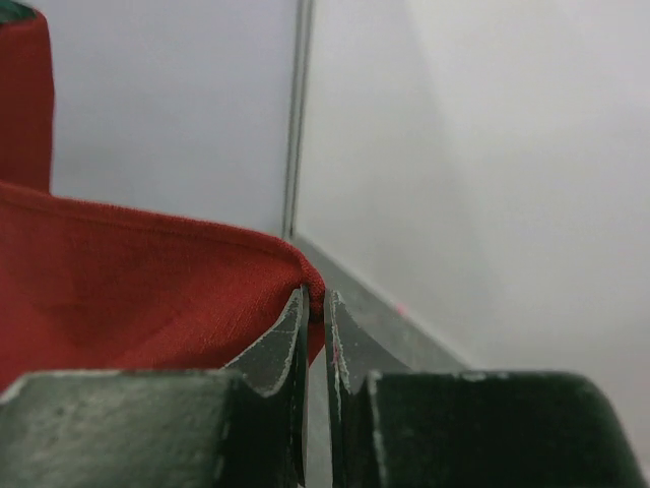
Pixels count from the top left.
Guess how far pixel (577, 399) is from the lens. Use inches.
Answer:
Approximately 1.3in.
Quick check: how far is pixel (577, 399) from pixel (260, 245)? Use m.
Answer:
I'd say 0.125m.
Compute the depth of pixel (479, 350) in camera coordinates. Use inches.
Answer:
Close to 30.3in.
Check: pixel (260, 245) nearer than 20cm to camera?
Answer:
yes
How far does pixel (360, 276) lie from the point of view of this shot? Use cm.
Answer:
Depth: 97.3cm.
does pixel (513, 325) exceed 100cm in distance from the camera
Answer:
no
